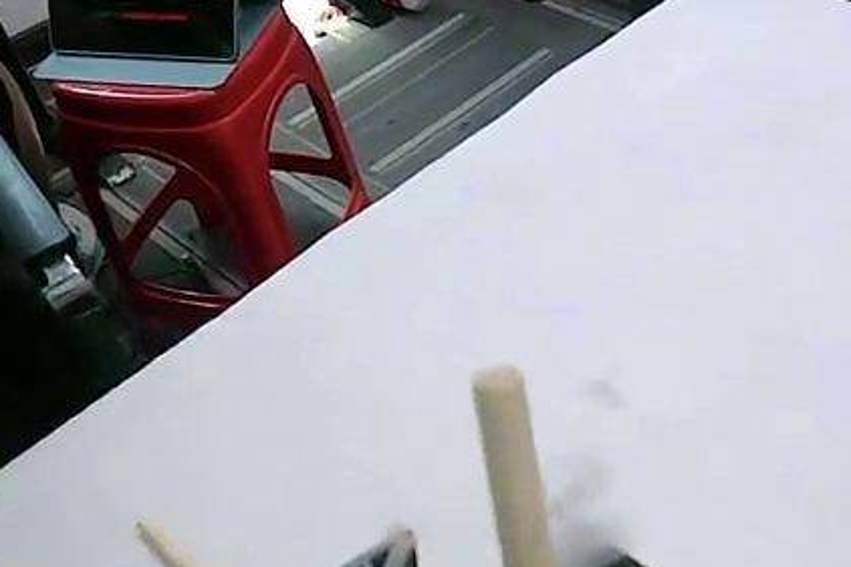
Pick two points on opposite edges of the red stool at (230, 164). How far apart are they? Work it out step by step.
Physical size ≈ 38.9 cm
Edge pixels: (91, 217), (340, 123)
Size in pixels = √((340 − 91)² + (217 − 123)²) = 266 px
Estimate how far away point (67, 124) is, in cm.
118.1
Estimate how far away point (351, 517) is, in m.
0.34
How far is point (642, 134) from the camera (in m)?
0.47
